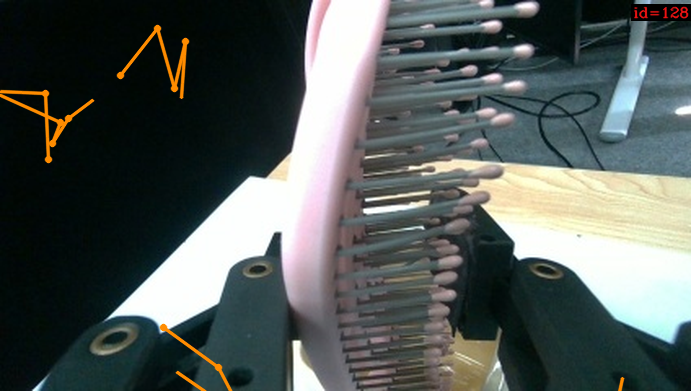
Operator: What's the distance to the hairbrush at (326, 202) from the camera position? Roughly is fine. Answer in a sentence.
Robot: I'd estimate 2 inches.
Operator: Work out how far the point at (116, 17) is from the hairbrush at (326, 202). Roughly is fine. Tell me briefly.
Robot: Estimated: 42 inches.
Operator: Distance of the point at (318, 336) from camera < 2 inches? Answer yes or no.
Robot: no
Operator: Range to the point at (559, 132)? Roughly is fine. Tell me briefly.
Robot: 48 inches.
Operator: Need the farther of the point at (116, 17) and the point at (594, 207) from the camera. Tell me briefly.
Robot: The point at (116, 17), I'd say.
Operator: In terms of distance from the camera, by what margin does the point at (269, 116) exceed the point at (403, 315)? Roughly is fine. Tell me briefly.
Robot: by 47 inches
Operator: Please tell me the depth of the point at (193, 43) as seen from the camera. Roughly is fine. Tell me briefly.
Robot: Approximately 40 inches.
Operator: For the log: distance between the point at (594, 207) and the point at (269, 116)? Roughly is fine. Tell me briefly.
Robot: About 44 inches apart.
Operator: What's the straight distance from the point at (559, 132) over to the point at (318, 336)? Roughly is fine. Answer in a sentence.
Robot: It's about 55 inches.
